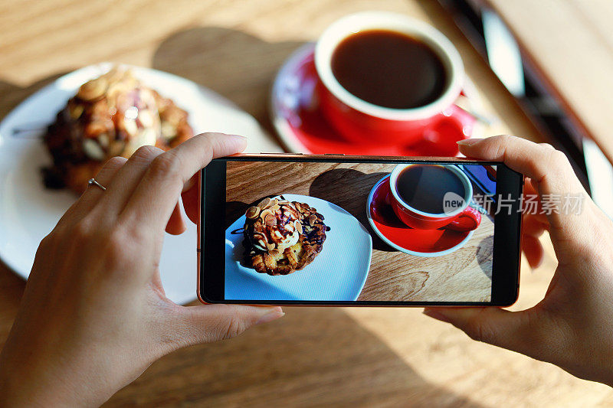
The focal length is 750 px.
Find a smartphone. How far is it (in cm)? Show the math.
Location: (358, 232)
Opposite edges: (200, 230), (519, 232)
Apparent size = sqrt((519 - 200)**2 + (232 - 230)**2) = 319 px
Actual size ~ 15.0 cm
Distance = focal length * actual size / apparent size = 750 * 15.0 / 319 = 35.3 cm
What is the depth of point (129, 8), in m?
0.490
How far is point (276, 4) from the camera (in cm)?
50.5
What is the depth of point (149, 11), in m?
0.490
